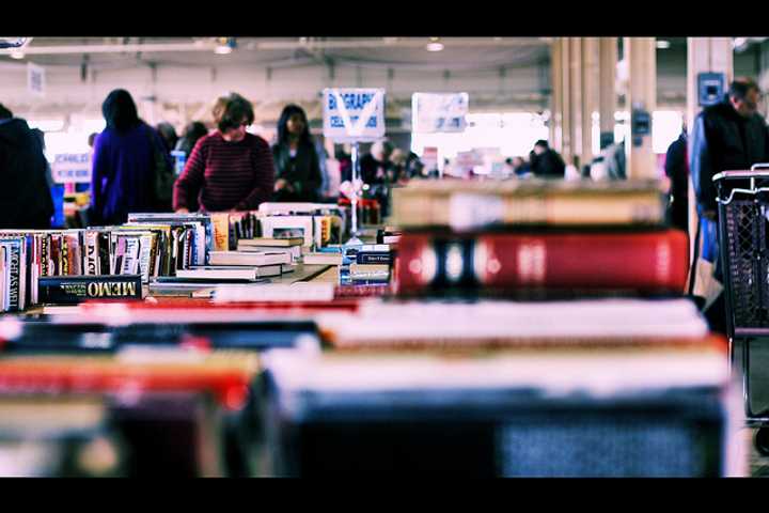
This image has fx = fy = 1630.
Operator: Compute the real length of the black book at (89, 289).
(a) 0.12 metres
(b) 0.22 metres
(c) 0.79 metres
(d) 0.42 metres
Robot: b
